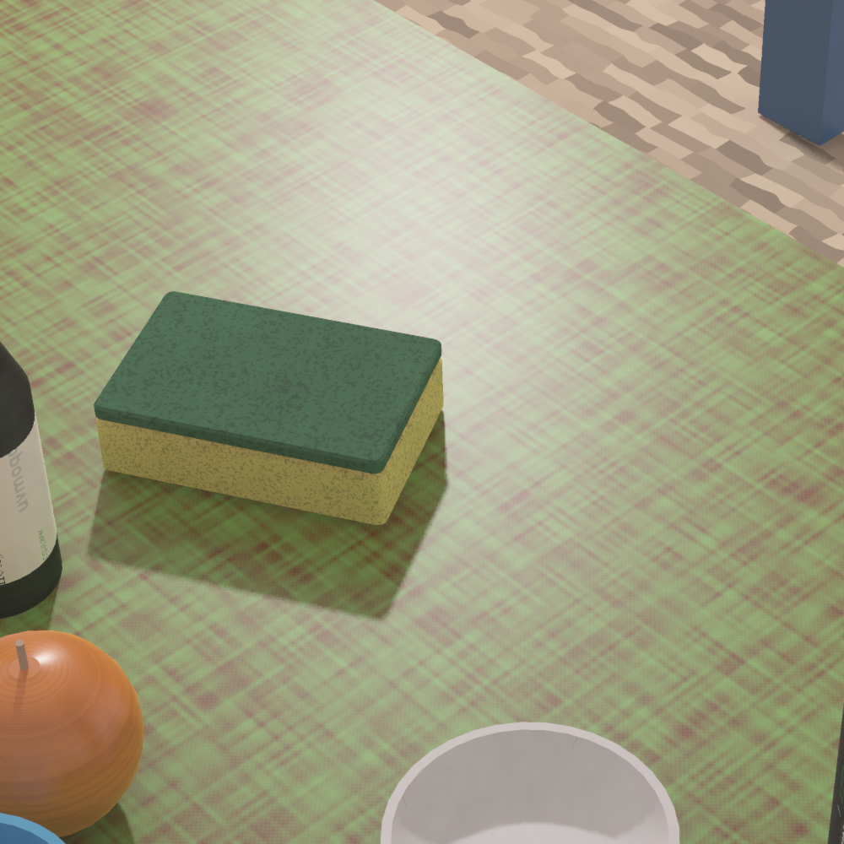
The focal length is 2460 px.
Question: Check whether pixel column 43, row 804 lies at a greater depth than the sponge @ column 272, row 407. Write 1 for yes and 0 for no.
Answer: 0

Question: Check whether pixel column 328, row 461 lies at a greater depth than pixel column 26, row 824. Write 1 for yes and 0 for no.
Answer: 1

Question: Check whether pixel column 429, row 381 lies at a greater depth than pixel column 143, row 94. Write 1 for yes and 0 for no.
Answer: 0

Question: Camera-to-pixel column 0, row 555 range, in millimetres?
Answer: 782

Question: Depth of pixel column 101, row 804 from the viewer, in millimetres?
Answer: 710

